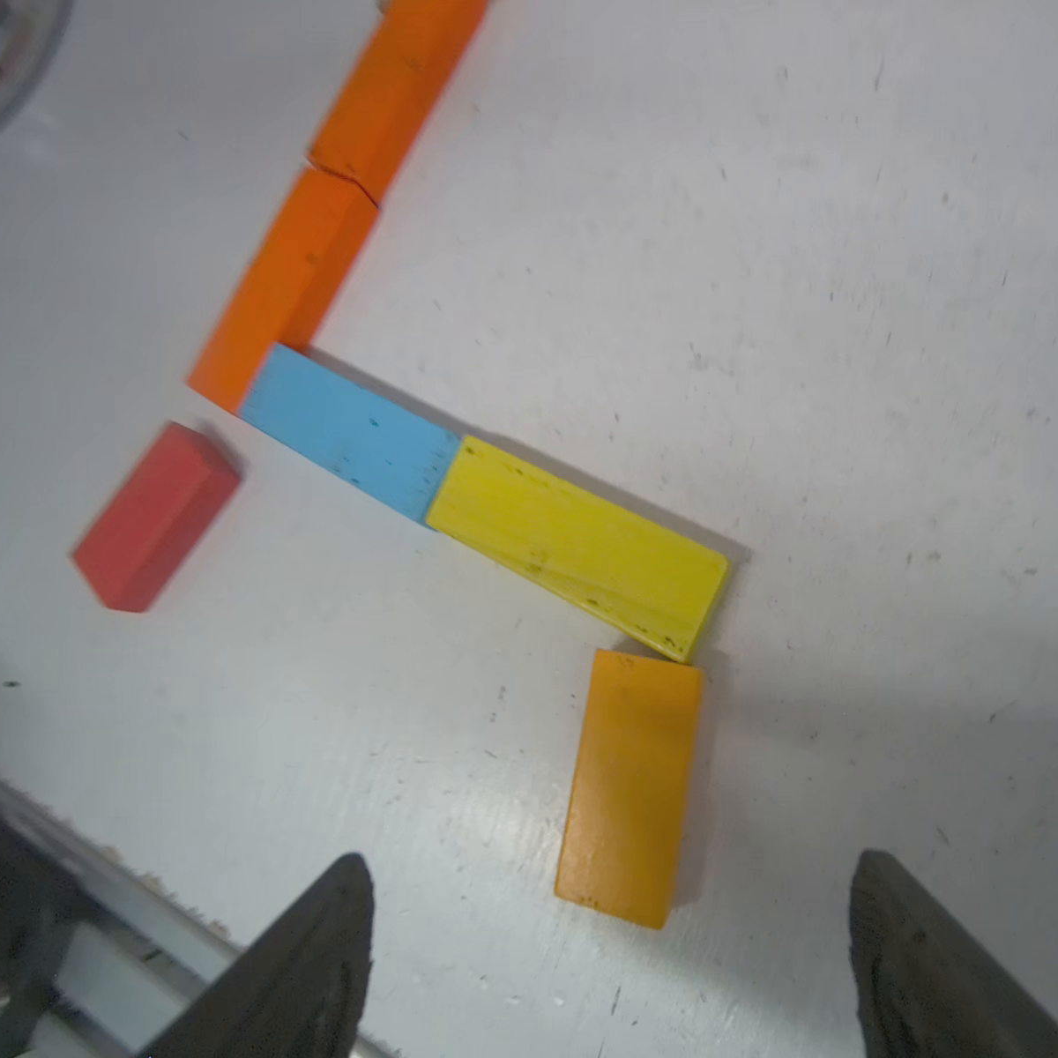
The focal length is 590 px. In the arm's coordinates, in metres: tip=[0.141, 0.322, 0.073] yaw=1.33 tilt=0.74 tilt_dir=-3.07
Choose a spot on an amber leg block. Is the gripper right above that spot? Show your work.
Amber leg block: at (631, 787)
Going straight down, the gripper lands at: (653, 825)
Gap right in the image ≈ -0.005 m
Gap up in the image ≈ 0.008 m
Image right, in the arm's axes = (cos(yaw), sin(yaw)) = (cos(1.33), sin(1.33)) = (0.238, 0.971)
Image up, in the arm's axes = (-sin(yaw), cos(yaw)) = (-0.971, 0.238)
Move = gap right × image right + gap up × image up = -0.005 × (0.238, 0.971) + 0.008 × (-0.971, 0.238) = (-0.009, -0.003) m
Goal = tip + move = (0.141, 0.322) + (-0.009, -0.003) = (0.132, 0.319) m
Length of the move = √((-0.009)² + (-0.003)²) = 0.009 m
Lined up (within 0.02 m)? 0.009 < 0.02, so yes
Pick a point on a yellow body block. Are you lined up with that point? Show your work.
Yellow body block: at (577, 546)
Going straight down, the gripper lands at: (653, 825)
Gap right in the image ≈ -0.019 m
Gap up in the image ≈ 0.066 m
Image right, in the arm's axes = (cos(yaw), sin(yaw)) = (cos(1.33), sin(1.33)) = (0.238, 0.971)
Image up, in the arm's axes = (-sin(yaw), cos(yaw)) = (-0.971, 0.238)
Move = gap right × image right + gap up × image up = -0.019 × (0.238, 0.971) + 0.066 × (-0.971, 0.238) = (-0.069, -0.003) m
Goal = tip + move = (0.141, 0.322) + (-0.069, -0.003) = (0.072, 0.319) m
Length of the move = √((-0.069)² + (-0.003)²) = 0.069 m
Lined up (within 0.02 m)? 0.069 ≥ 0.02, so no
